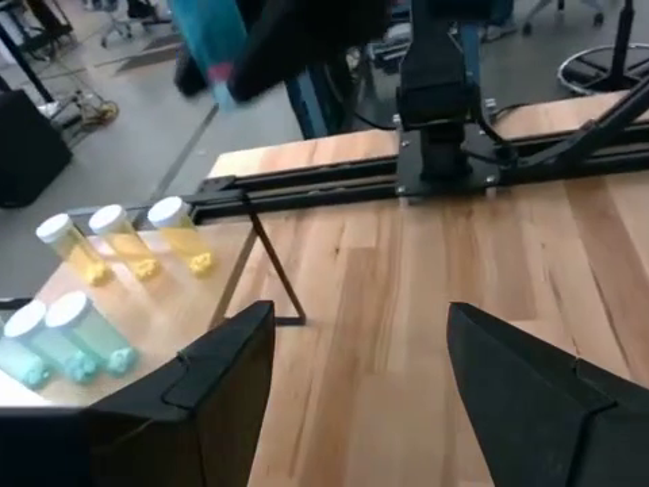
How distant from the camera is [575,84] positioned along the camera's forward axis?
6.652 ft

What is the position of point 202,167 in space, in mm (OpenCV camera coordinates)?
(-714, -446, 2574)

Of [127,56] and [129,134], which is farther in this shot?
[127,56]

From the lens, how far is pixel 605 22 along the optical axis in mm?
2485

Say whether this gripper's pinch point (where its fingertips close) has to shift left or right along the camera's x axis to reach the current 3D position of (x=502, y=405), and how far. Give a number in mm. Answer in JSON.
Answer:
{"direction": "right", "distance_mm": 22}

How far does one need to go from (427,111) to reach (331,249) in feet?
0.641

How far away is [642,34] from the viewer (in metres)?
2.227

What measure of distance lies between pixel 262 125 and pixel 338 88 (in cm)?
84.3

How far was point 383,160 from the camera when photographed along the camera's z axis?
0.618 m

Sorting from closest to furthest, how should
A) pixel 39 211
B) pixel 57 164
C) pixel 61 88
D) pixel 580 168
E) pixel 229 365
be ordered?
1. pixel 229 365
2. pixel 580 168
3. pixel 39 211
4. pixel 57 164
5. pixel 61 88

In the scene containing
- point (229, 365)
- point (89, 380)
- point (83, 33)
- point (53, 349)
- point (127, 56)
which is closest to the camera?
point (229, 365)

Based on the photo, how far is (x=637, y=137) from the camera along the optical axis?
1.667ft

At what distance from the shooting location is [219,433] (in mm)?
65

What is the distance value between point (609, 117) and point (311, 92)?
1.354 meters

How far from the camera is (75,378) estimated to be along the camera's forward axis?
0.970 feet

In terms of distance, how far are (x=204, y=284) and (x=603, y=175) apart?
0.462m

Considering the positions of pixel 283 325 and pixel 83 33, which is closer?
pixel 283 325

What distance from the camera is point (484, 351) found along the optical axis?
3.41 inches

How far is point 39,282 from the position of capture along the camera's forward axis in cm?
218.0

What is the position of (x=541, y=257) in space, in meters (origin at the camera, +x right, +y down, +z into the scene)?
(0.223, 0.015, 0.444)

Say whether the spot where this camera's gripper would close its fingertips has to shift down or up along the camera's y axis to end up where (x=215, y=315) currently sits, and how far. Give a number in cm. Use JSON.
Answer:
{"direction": "down", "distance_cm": 3.2}

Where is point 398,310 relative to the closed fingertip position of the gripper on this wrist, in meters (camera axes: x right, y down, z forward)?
(0.064, 0.049, 0.338)

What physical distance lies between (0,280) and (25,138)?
3.571ft

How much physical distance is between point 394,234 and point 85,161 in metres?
3.201

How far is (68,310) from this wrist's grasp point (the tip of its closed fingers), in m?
0.225

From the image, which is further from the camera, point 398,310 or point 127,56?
point 127,56

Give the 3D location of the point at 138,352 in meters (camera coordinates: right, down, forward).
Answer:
(-0.128, 0.075, 0.303)
